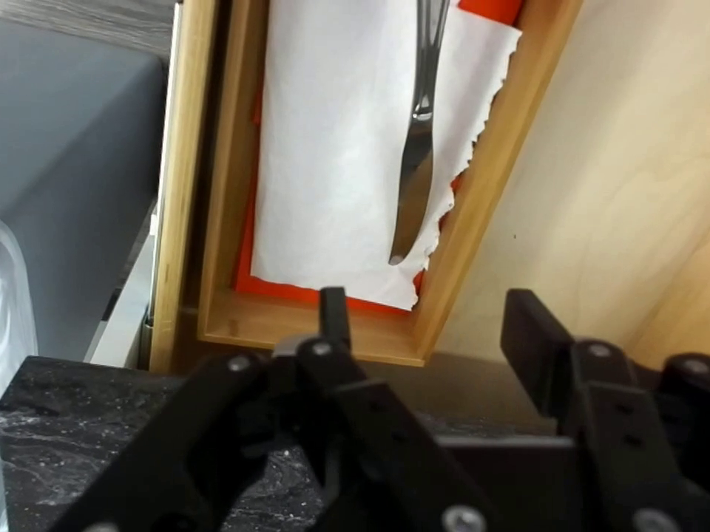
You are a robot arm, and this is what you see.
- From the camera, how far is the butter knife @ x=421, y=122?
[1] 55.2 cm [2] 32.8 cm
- 2
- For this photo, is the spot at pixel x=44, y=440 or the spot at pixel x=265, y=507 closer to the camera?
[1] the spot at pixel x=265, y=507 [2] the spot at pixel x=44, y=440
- 2
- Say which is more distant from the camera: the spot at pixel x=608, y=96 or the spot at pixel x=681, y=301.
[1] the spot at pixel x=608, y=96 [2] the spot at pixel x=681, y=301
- 2
